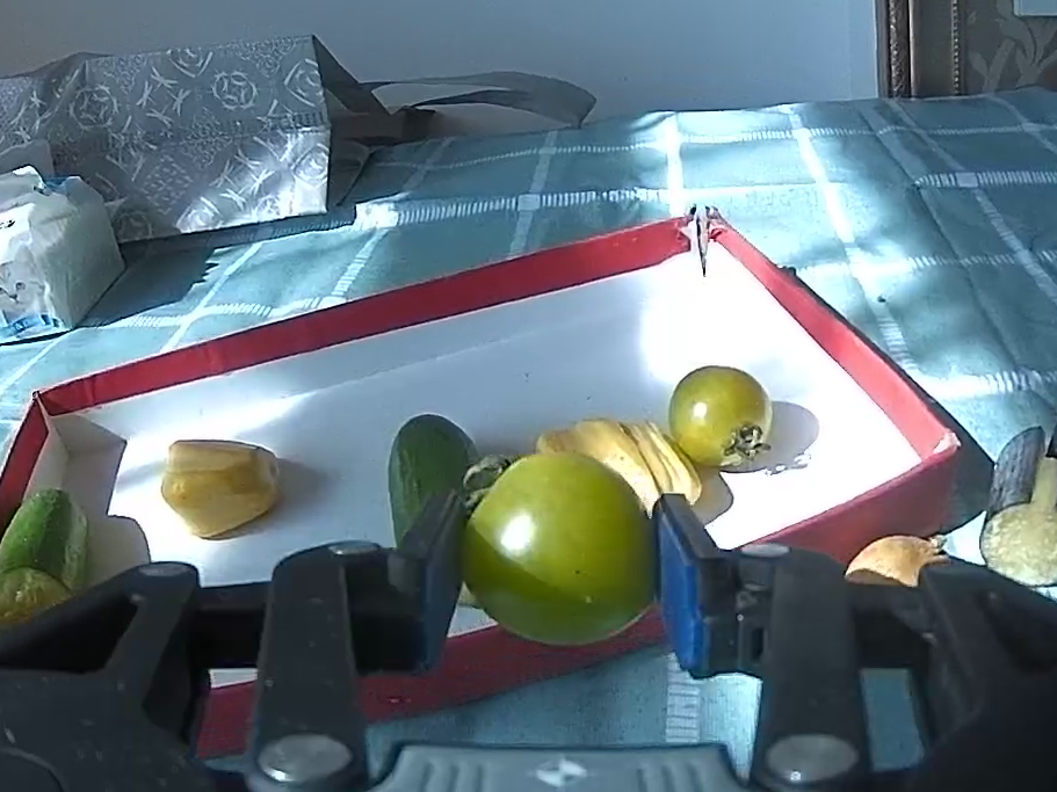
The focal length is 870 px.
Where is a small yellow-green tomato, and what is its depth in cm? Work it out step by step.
Position in the image: (718, 416)
Edge pixels: (667, 418), (773, 418)
Span in the image = 773 - 667 = 106 px
Physical span ~ 3.5 cm
Distance from the camera = focal length * physical span / span in the image = 870 * 3.5 / 106 = 28.7 cm
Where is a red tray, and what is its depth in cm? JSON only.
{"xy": [832, 319], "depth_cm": 30.1}
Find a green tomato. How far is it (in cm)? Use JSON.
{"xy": [558, 545], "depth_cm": 13.4}
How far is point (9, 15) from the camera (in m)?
0.81
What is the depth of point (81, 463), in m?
0.33
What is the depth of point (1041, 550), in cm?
21.5
